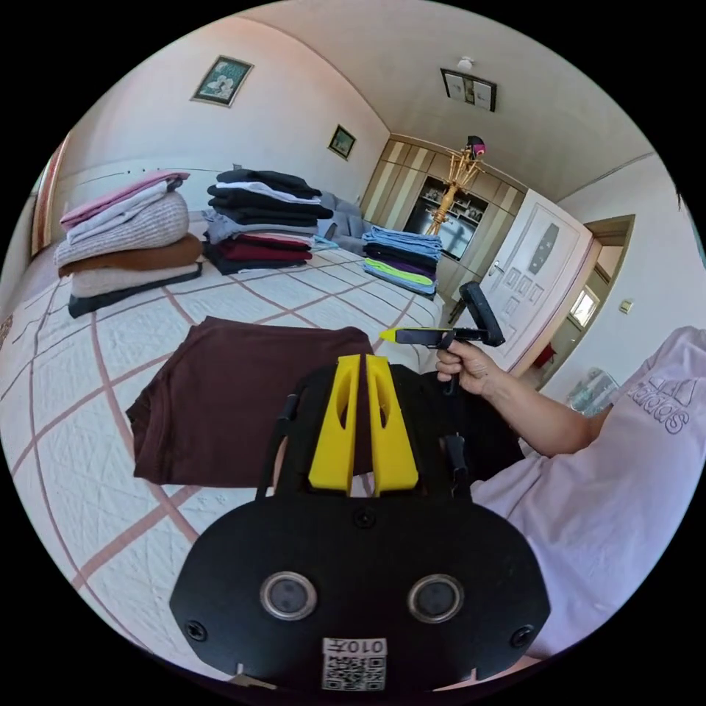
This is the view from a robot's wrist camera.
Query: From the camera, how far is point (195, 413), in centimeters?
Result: 20.0cm
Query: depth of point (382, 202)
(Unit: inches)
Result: 135.3in
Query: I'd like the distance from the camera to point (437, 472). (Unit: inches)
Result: 2.5in
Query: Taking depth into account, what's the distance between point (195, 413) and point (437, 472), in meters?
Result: 0.262m
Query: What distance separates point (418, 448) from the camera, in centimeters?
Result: 7.1cm
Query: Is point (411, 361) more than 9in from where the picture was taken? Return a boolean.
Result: true
